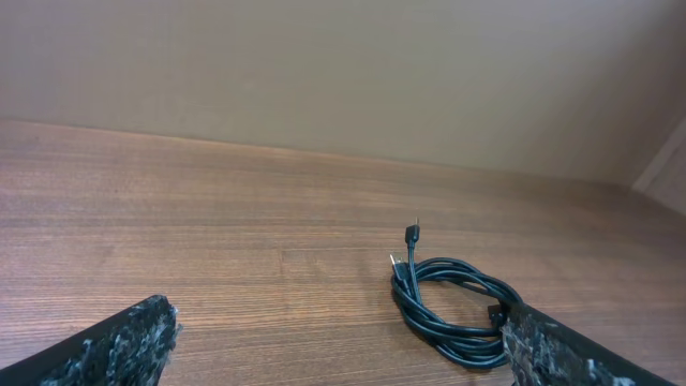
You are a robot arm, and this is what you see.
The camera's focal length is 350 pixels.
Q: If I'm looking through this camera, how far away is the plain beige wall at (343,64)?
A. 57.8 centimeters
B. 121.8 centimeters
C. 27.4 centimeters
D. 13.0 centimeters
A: A.
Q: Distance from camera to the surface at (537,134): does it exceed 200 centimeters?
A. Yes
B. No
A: B.
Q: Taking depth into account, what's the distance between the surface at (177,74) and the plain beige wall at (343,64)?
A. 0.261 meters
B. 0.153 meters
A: A.
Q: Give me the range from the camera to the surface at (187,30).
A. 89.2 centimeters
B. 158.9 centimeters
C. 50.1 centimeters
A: C.
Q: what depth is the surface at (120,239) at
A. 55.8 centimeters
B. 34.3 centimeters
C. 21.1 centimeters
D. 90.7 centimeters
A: B.
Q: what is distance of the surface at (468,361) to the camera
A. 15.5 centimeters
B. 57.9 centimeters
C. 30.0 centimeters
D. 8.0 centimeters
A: C.
